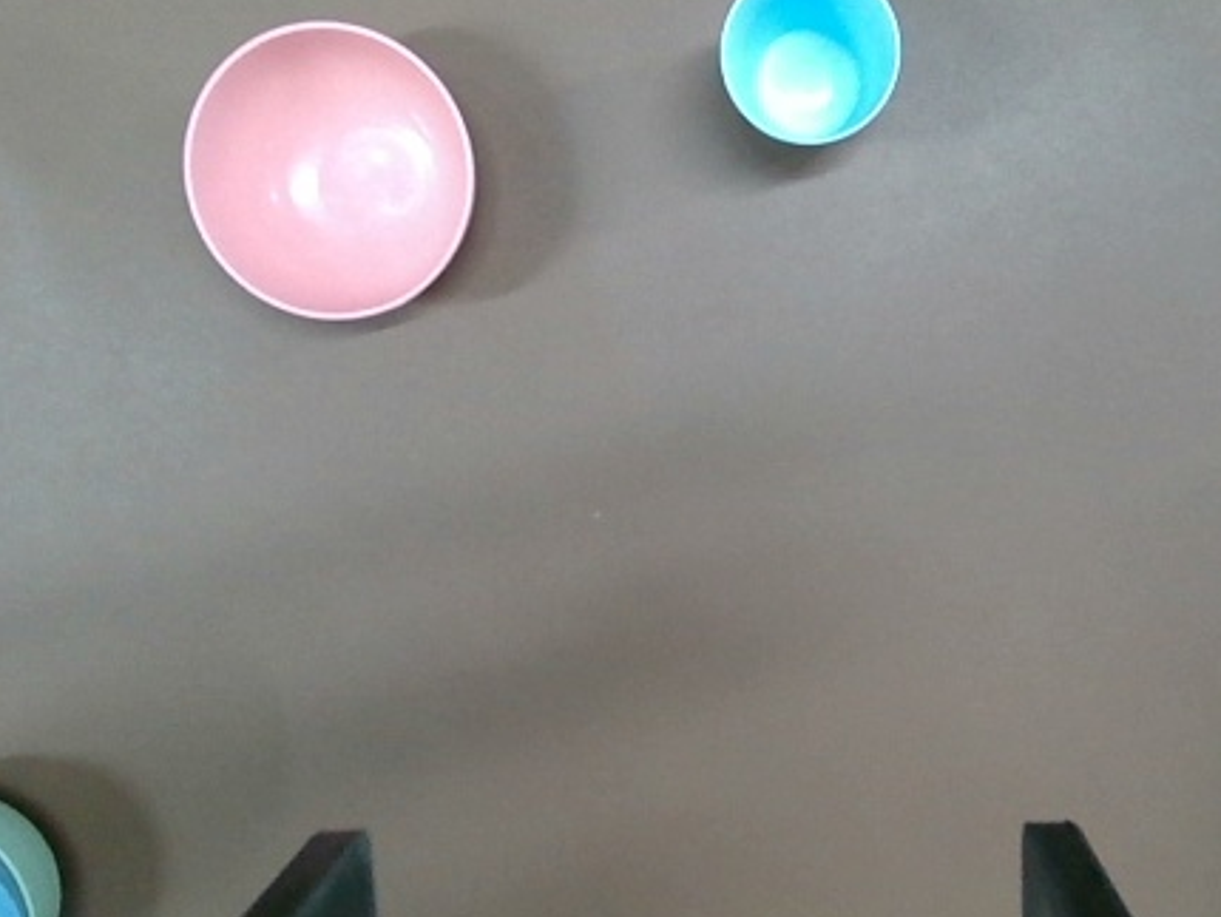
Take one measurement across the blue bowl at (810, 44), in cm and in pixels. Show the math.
Actual size ≈ 8.2 cm
Edges: (719, 52), (898, 52)
Size in the image = 898 − 719 = 179 px
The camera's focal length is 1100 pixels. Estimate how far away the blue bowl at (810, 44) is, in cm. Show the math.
Depth = focal length × actual size ÷ size in the image = 1100 × 8.2 ÷ 179 = 50.4 cm
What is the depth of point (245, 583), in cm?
59.2
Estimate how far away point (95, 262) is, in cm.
56.7
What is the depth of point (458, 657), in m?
0.595
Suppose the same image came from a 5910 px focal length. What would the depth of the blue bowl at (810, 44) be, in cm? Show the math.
Depth = focal length × actual size ÷ size in the image = 5910 × 8.2 ÷ 179 = 270.7 cm
